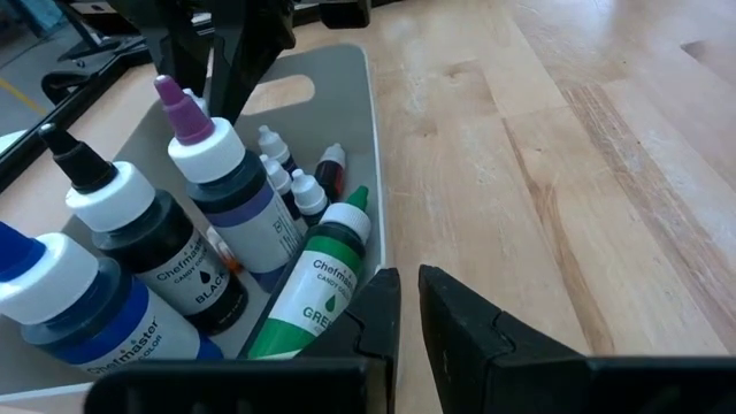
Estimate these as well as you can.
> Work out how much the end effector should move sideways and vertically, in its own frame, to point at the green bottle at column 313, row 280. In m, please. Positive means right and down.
(-0.035, 0.028)
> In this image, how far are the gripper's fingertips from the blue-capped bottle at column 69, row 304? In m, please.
0.107
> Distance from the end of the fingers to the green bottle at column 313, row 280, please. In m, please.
0.064
